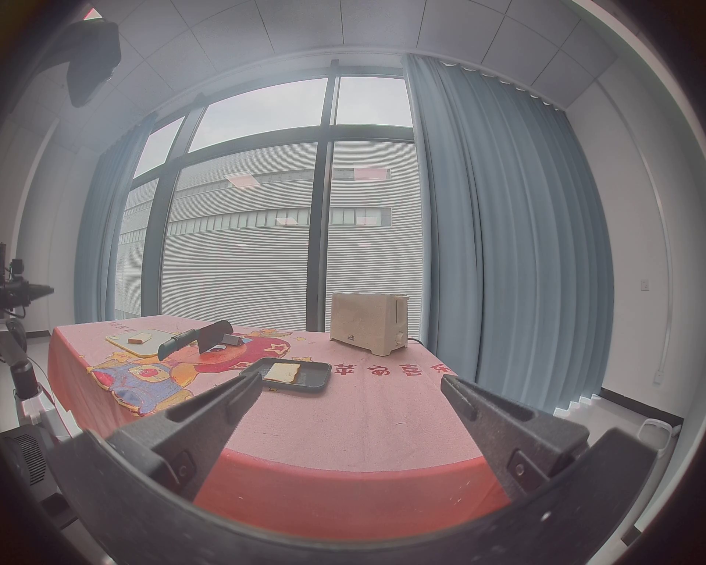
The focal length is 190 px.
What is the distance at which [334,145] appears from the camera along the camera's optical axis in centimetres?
107.2

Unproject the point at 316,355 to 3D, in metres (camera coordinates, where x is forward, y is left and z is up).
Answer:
(0.482, 0.094, -0.190)

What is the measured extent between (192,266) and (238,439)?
4.629ft

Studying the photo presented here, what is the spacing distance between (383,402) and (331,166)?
1209 mm

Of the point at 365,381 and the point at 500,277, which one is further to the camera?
the point at 500,277

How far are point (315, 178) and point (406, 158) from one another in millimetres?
573

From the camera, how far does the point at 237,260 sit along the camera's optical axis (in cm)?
109.8

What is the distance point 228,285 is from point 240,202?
54.6cm

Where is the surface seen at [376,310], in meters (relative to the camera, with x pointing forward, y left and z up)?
(0.511, -0.064, -0.074)

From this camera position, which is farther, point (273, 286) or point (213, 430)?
point (273, 286)

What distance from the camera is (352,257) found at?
3.455 ft

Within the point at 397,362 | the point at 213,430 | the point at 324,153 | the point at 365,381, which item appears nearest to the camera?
the point at 213,430

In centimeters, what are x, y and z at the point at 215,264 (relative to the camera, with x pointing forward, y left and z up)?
(110.8, 90.5, 11.7)

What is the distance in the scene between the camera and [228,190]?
1.110m

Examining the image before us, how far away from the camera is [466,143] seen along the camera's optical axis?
872 millimetres

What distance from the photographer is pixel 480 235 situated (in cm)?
86.1

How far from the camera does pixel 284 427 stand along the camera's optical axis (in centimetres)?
20.4

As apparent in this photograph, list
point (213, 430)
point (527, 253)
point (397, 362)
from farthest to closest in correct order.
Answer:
point (527, 253)
point (397, 362)
point (213, 430)

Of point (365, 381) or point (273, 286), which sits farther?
point (273, 286)

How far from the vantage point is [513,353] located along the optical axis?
0.856m

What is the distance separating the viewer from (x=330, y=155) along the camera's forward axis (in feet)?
3.486

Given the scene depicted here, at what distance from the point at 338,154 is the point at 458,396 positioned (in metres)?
1.315

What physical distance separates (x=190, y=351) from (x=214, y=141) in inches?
65.16
